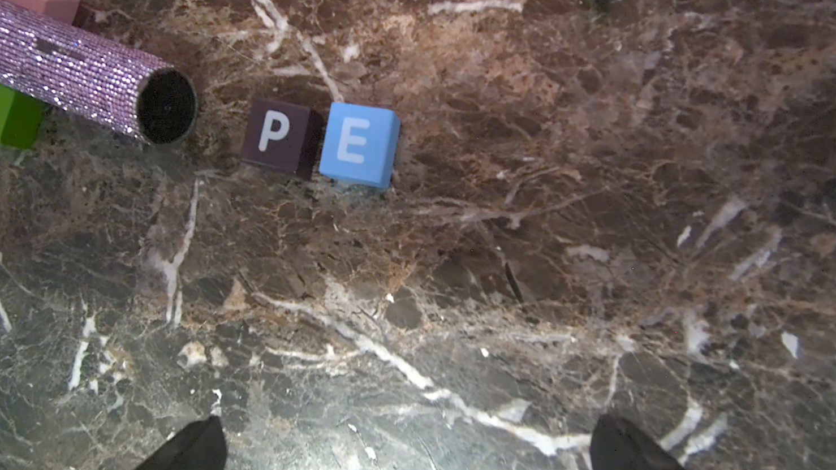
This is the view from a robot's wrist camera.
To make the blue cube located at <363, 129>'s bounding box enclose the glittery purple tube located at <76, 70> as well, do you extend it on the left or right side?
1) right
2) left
2
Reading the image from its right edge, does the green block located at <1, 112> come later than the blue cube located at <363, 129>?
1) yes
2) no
1
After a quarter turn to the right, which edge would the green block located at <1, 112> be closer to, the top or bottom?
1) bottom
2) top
2
